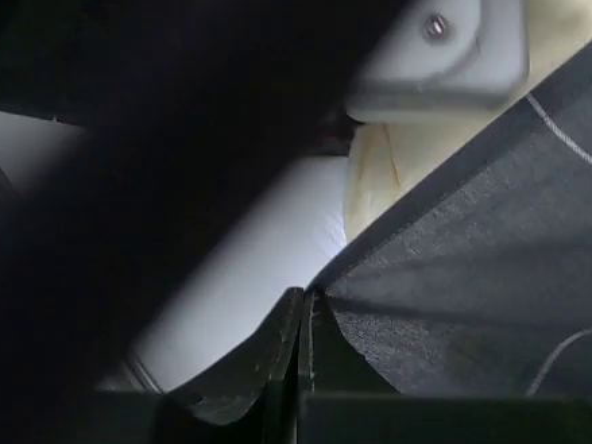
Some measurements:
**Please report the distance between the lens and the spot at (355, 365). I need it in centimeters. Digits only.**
9

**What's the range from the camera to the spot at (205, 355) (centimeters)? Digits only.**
42

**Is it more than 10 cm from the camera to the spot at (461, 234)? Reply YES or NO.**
YES

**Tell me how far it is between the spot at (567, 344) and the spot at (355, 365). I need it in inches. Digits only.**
7

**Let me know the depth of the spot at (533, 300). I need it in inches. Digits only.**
9

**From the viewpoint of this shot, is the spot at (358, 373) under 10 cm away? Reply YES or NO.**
YES

